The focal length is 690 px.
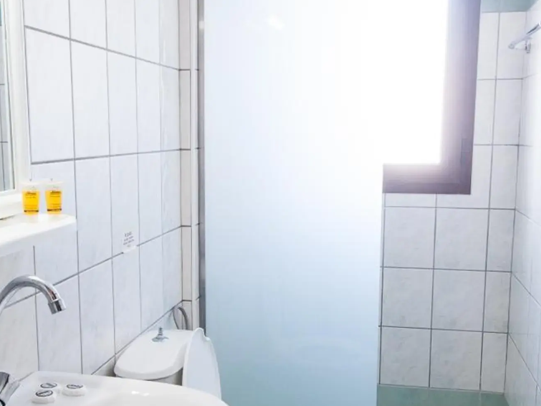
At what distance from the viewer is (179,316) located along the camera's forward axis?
234 centimetres

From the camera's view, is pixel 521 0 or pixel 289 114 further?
pixel 521 0

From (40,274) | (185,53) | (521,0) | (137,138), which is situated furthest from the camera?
(521,0)

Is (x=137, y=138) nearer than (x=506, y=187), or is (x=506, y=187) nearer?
(x=137, y=138)

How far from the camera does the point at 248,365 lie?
242 cm

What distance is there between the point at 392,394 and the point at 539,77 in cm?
149

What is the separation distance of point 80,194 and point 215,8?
0.98 meters

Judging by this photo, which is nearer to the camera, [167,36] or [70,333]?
[70,333]

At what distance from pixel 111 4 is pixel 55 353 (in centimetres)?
90

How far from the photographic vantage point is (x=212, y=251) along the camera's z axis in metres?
2.40

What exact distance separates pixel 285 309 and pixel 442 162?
3.47 feet

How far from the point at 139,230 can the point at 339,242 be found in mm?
699

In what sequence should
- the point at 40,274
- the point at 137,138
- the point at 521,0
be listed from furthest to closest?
the point at 521,0 > the point at 137,138 > the point at 40,274

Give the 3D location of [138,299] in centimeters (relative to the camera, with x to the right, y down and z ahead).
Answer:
(-39, 28, 200)

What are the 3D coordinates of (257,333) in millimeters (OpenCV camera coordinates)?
(-47, 462, 2407)

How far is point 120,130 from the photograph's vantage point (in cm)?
186

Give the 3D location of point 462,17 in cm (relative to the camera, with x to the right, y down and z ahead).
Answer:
(79, -76, 292)

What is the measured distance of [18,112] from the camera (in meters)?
1.35

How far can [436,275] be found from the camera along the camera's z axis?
9.92 ft

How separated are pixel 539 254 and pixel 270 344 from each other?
3.29 feet

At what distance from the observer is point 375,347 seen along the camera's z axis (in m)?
2.36

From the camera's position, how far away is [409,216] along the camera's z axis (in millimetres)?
3022

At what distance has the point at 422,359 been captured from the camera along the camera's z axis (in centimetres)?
308
